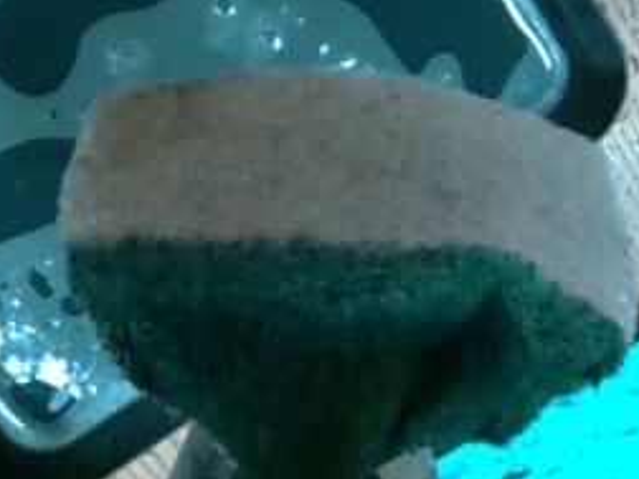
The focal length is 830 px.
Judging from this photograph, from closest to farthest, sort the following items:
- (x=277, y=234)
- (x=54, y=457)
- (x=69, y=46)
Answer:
(x=277, y=234) → (x=69, y=46) → (x=54, y=457)

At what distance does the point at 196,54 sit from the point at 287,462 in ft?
0.773

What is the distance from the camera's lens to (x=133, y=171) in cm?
6.8

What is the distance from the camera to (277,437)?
72mm

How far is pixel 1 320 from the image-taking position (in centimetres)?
30.9

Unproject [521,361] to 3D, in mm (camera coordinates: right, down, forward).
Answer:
(18, 11, 74)

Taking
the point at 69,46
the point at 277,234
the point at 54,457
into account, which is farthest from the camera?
the point at 54,457

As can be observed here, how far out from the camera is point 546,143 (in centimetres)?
7.5

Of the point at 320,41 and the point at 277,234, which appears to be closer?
the point at 277,234

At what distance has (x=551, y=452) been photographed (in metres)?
0.342

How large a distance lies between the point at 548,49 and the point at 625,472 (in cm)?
17.8

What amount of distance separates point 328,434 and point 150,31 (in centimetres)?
23.8

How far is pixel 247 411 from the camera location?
0.235 ft

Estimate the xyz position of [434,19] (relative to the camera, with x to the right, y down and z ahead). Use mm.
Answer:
(41, -78, 290)

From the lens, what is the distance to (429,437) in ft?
0.261

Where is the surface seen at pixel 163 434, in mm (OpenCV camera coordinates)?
(-55, 68, 291)

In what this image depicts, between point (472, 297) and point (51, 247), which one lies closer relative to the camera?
point (472, 297)

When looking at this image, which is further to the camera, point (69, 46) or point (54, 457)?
point (54, 457)

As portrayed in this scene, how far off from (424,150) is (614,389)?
0.296 metres

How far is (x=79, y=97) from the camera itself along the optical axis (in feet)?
0.947

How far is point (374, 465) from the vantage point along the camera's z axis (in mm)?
74

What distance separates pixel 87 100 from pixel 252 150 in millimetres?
238
